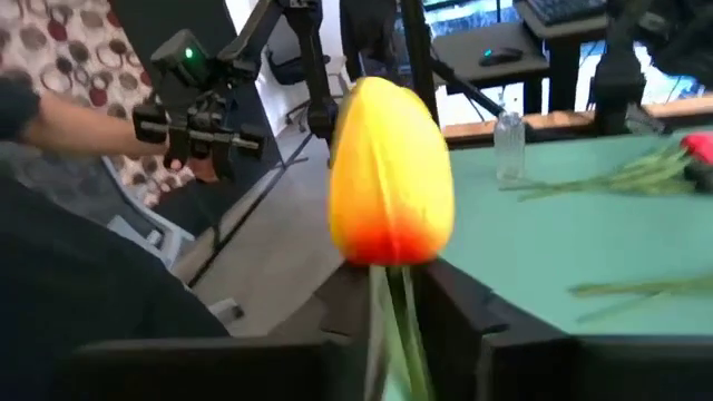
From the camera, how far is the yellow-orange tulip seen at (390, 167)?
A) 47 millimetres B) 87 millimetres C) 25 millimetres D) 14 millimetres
B)
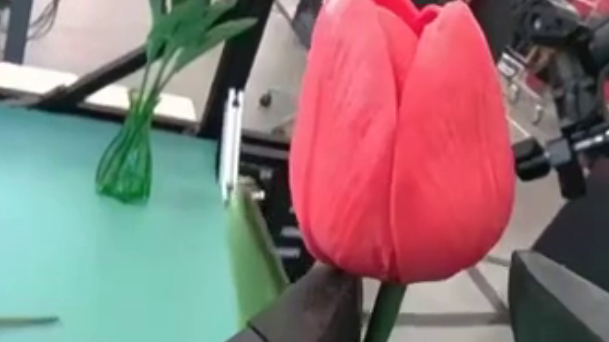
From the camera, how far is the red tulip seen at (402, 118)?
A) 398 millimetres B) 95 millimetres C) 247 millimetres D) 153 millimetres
B)
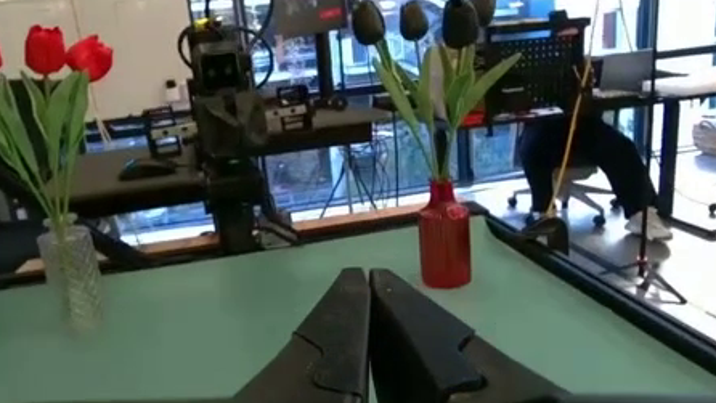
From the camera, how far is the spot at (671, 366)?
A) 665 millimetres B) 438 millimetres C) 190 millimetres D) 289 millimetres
B)
